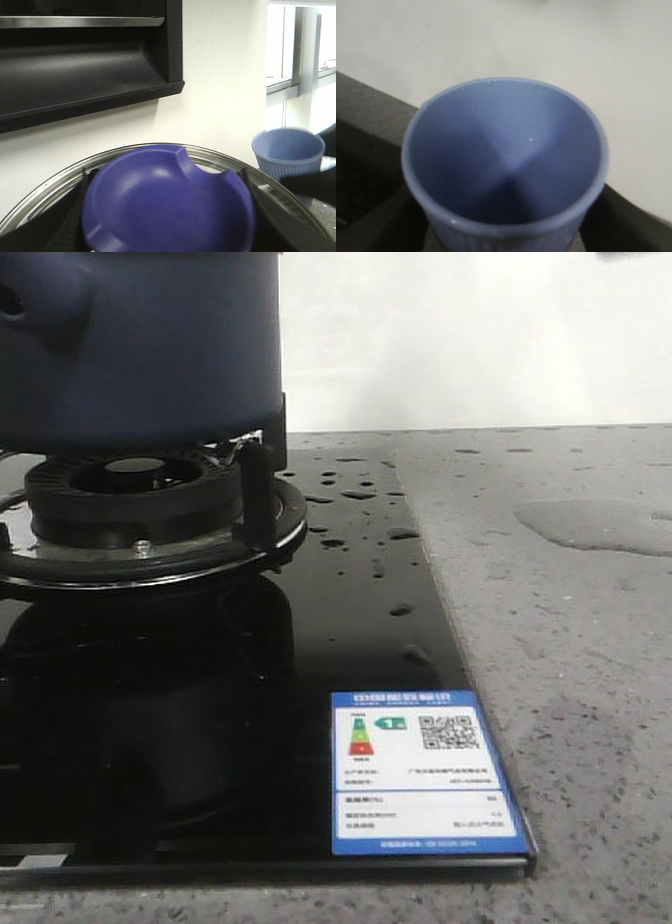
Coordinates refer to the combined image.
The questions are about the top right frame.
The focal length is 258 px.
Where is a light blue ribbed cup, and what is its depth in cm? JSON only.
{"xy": [505, 152], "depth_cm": 15.3}
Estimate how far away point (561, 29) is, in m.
0.32
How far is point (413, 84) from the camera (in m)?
0.44
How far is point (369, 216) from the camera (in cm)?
7.9
